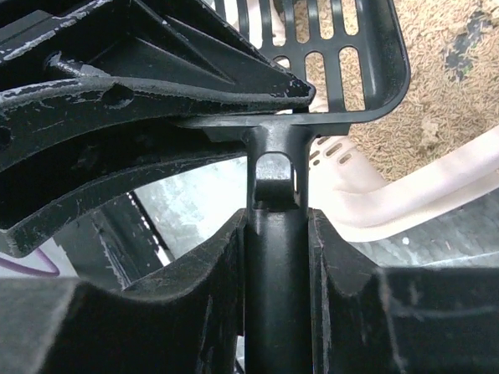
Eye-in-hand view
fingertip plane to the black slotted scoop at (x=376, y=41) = 7 cm
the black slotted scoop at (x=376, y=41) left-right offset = 4 cm right
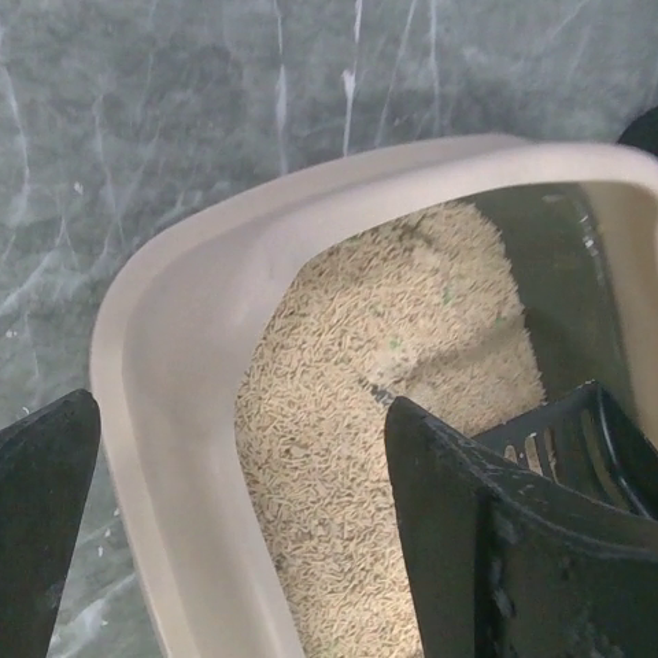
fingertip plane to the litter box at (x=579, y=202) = 16 cm
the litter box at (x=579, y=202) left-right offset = 16 cm right
